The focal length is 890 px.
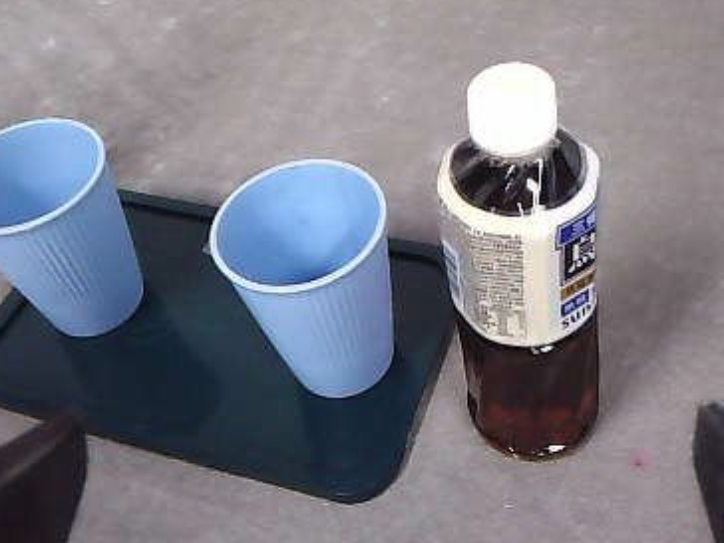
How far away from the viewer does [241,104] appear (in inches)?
25.18

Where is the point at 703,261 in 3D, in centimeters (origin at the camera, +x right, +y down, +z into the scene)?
(18.9, -0.6, 49.3)

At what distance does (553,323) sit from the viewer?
35.5 centimetres

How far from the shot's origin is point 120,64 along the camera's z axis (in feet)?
2.267

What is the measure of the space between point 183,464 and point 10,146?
0.194 metres

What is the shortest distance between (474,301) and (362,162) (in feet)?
0.811

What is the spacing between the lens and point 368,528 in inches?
16.92

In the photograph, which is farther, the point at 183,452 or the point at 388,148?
the point at 388,148

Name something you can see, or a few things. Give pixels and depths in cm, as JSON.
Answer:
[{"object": "tray", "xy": [197, 404], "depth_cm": 48.2}, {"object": "dark bottle", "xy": [530, 269], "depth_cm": 32.7}]

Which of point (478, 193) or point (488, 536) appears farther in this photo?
point (488, 536)

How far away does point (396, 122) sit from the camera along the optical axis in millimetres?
604

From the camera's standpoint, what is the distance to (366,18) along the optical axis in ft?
2.233

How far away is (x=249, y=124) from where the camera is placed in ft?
2.053

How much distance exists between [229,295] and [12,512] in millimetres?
424

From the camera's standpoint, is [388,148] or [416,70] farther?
[416,70]

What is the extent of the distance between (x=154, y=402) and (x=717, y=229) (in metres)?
0.327

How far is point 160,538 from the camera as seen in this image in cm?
44.4

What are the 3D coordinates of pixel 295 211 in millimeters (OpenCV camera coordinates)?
(-34, -30, 453)
